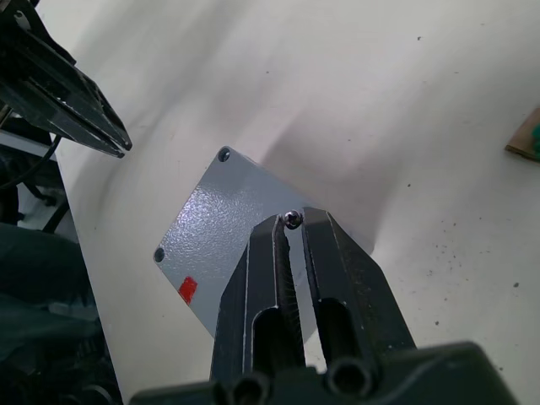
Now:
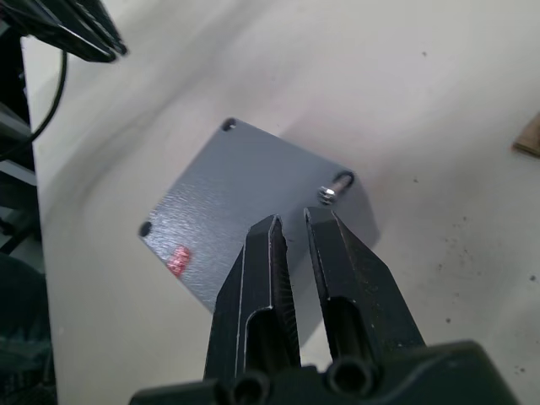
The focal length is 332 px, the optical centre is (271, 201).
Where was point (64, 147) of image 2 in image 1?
[81, 151]
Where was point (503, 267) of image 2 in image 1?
[489, 273]
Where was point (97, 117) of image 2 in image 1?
hidden
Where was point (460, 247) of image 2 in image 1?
[449, 254]
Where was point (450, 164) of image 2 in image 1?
[444, 167]
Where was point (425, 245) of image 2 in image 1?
[417, 251]
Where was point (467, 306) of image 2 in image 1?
[452, 311]
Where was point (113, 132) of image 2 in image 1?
hidden
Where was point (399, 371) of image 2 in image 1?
on the gripper
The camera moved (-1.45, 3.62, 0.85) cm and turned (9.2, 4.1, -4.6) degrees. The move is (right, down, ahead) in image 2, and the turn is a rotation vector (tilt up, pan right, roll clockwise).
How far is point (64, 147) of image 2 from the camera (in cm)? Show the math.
Same point in image 1: (81, 151)
Lens distortion: small
Without the rotation = (81, 151) rotated by (-9.2, -4.1, 4.6) degrees = (54, 187)
Disparity in y = 187 - 147 = 40 px
Pixels from centre = 187 - 201 = -14 px
Depth = (focal length * move down - pixels from centre * move ahead) / disparity = (332 * 3.62 - (-14) * 0.85) / 40 = (1201.84 - (-11.9)) / 40 = 1213.74 / 40 = 30.3 cm
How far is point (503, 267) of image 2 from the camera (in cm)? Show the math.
Same point in image 1: (489, 273)
Lens distortion: small
Without the rotation = (489, 273) rotated by (-9.2, -4.1, 4.6) degrees = (458, 344)
Disparity in y = 344 - 267 = 77 px
Pixels from centre = 344 - 201 = 143 px
Depth = (focal length * move down - pixels from centre * move ahead) / disparity = (332 * 3.62 - 143 * 0.85) / 77 = (1201.84 - 121.55) / 77 = 1080.29 / 77 = 14.0 cm
